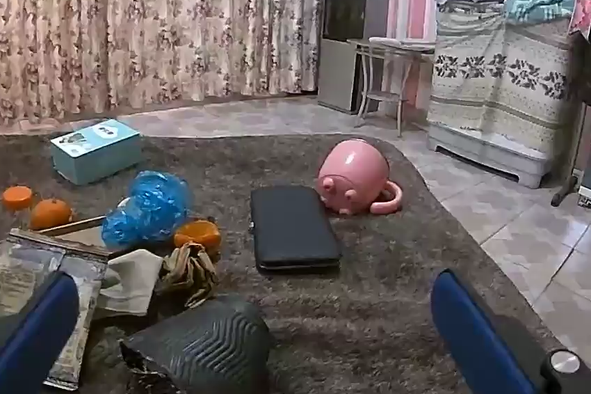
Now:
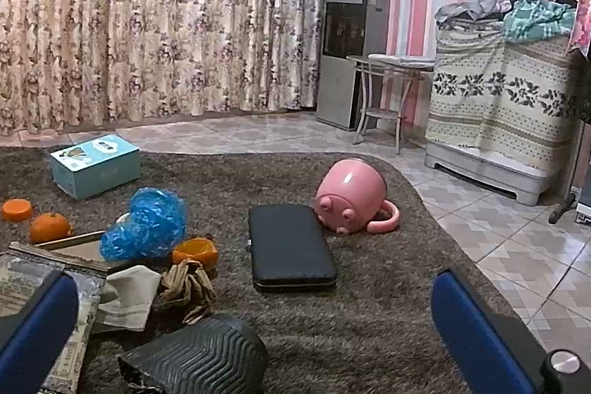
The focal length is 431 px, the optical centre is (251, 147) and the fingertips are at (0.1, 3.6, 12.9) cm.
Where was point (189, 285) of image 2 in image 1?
[191, 268]
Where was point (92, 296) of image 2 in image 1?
[93, 281]
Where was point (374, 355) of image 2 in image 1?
[379, 336]
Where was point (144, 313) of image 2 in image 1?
[146, 297]
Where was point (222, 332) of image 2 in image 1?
[225, 315]
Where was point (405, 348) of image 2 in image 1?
[411, 329]
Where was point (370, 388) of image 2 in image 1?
[376, 370]
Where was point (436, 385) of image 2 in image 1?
[443, 367]
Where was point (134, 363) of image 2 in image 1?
[137, 347]
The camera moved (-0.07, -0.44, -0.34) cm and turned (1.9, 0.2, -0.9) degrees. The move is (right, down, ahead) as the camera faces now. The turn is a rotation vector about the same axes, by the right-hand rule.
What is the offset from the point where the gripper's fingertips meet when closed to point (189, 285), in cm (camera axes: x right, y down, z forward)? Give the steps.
In image 1: (191, 268)
Lens distortion: small
With the camera's turn undone = (191, 268) rotated by (-1.9, -0.2, 0.9) degrees = (187, 283)
Shift in x = 187 - 189 = -2 px, too small to triangulate
Depth: about 33.6 cm
Right of the camera: about -5.1 cm
Down from the camera: about 11.3 cm
Offset = (right, down, depth) - fingertips = (-5.1, 11.3, 33.6) - (0.1, 3.6, 12.9) = (-5.2, 7.7, 20.7) cm
Would the fingertips close on that exact spot? no
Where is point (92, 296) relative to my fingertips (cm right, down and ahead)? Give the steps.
In image 1: (93, 281)
Lens distortion: too large to triangulate
Depth: about 29.3 cm
Right of the camera: about -11.9 cm
Down from the camera: about 11.1 cm
Offset = (right, down, depth) - fingertips = (-11.9, 11.1, 29.3) - (0.1, 3.6, 12.9) = (-12.0, 7.5, 16.4) cm
Would the fingertips close on that exact spot? no
